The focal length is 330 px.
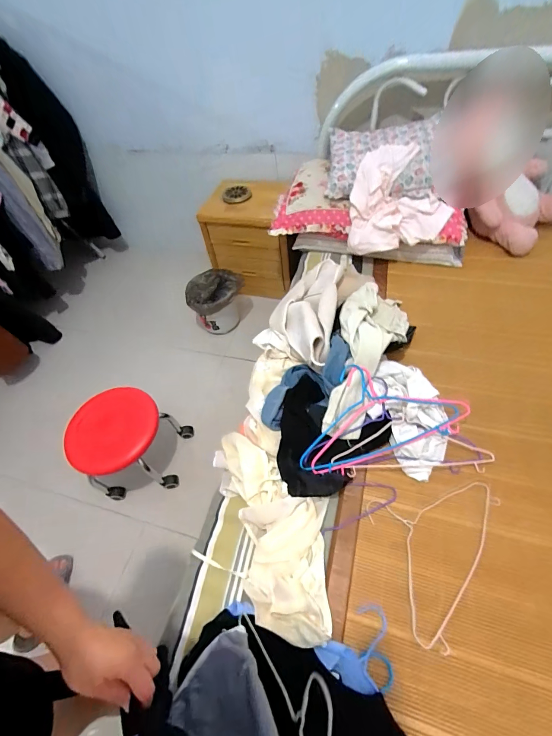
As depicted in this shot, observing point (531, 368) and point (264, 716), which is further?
point (531, 368)

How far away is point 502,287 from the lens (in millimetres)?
1217

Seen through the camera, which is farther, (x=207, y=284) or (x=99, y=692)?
(x=207, y=284)

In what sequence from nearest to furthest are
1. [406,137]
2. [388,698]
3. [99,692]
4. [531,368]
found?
[99,692], [388,698], [531,368], [406,137]

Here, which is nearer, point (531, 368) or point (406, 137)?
point (531, 368)

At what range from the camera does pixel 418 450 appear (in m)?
0.868

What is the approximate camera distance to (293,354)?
3.496ft

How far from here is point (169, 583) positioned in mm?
1135

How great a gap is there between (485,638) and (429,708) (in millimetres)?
168

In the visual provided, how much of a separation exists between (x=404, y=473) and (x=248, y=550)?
17.19 inches

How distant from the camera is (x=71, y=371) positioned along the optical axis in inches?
86.18

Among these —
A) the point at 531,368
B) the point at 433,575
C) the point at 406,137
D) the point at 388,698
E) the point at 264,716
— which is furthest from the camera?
the point at 406,137

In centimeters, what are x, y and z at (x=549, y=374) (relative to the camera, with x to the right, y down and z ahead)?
(82.5, 1.9, 98.1)

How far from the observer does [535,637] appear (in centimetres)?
64.1

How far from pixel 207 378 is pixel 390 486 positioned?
1262 mm

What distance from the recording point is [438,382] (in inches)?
39.26

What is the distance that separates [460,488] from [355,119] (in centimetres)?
145.4

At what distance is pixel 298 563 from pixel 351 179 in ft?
4.170

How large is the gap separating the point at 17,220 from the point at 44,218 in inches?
5.19

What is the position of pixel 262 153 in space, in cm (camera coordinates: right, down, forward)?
(-7.0, -110.6, 168.0)

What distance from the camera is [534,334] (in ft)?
3.555

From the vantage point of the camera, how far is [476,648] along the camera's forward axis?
64.4cm

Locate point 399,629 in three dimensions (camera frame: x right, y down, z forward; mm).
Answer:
(254, 539, 670)
